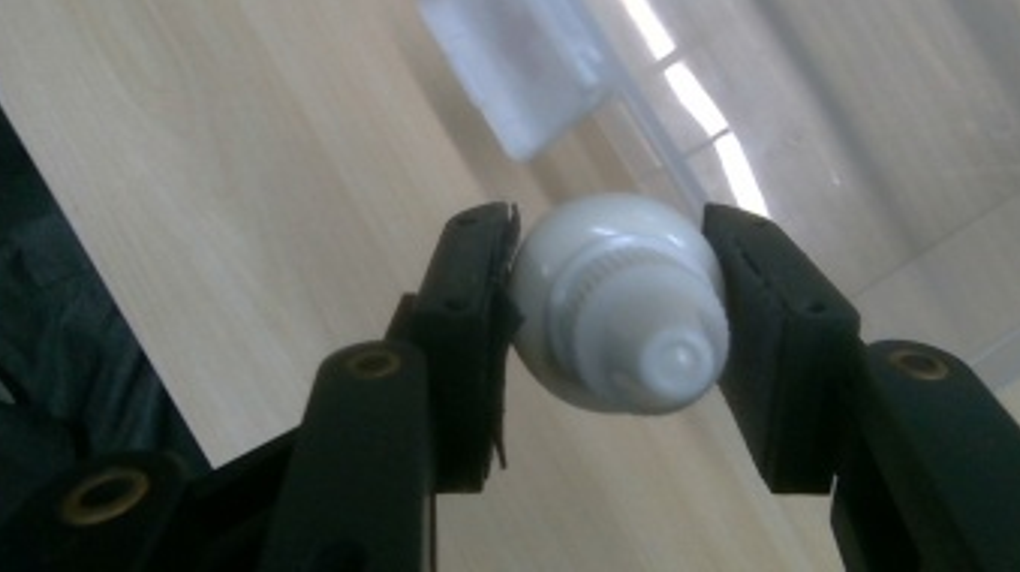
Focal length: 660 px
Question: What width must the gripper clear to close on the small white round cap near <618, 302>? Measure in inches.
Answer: 1.1 in

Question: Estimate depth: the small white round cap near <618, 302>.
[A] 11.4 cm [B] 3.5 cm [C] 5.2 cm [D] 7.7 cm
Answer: D

